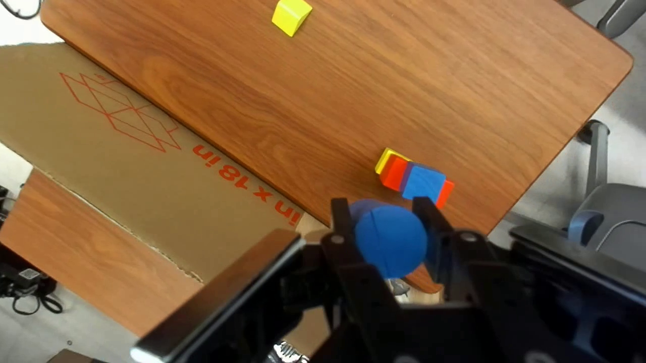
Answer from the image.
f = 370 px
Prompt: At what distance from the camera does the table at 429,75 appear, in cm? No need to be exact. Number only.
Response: 43

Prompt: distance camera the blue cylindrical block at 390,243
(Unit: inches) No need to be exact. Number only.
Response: 6

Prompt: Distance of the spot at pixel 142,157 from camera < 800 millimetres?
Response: Yep

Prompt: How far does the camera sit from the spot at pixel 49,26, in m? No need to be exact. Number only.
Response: 0.47

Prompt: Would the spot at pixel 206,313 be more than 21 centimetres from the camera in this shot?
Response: Nope

